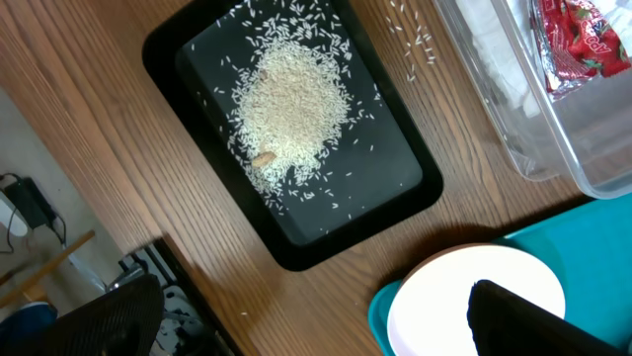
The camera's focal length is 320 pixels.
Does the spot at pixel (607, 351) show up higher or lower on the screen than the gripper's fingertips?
lower
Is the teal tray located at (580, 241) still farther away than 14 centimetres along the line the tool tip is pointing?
yes
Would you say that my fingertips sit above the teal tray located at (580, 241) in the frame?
no
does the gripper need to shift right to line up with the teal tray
yes
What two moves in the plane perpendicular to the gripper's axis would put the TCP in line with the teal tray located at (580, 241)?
28.4 centimetres to the right; 13.9 centimetres down
